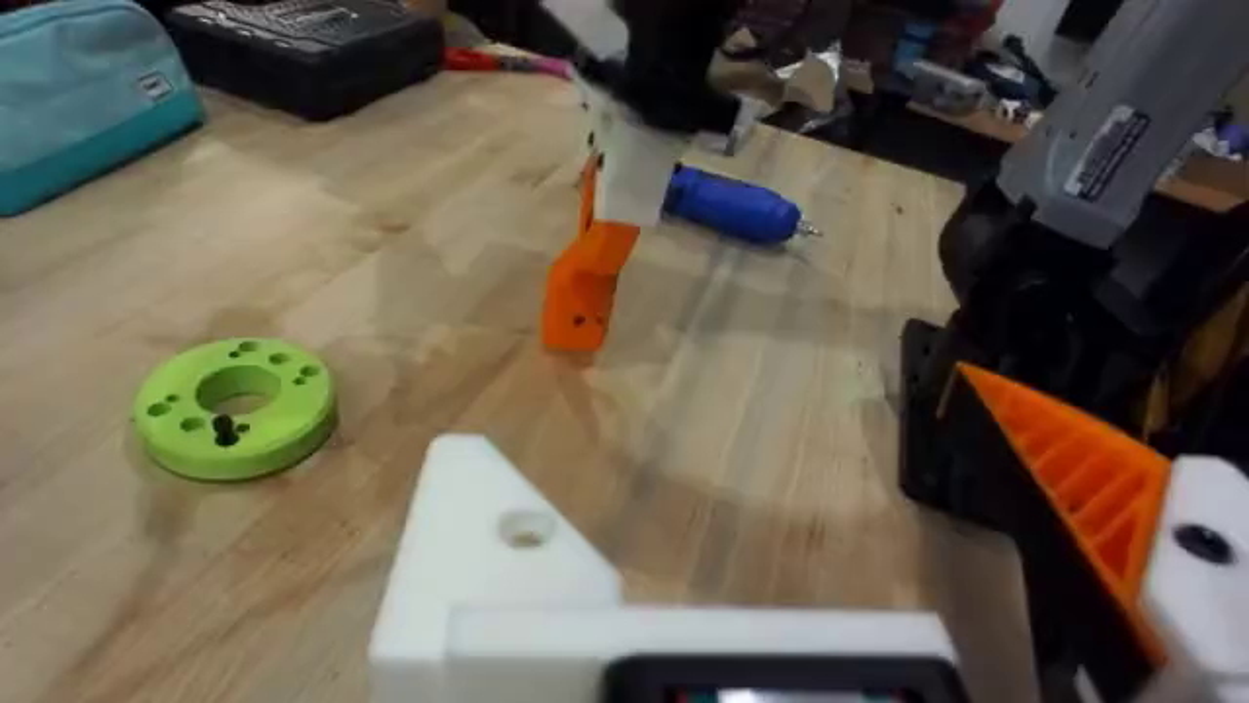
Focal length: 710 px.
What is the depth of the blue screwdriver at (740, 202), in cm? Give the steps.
Real span ≈ 4.8 cm
Edges: (731, 236), (747, 182)
Span in pixels = sqrt((747 - 731)^2 + (236 - 182)^2) = 56 px
Distance from the camera = focal length * real span / span in pixels = 710 * 4.8 / 56 = 60.9 cm
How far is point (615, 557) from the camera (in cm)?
34.1
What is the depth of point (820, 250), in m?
0.648
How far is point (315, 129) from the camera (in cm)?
64.3
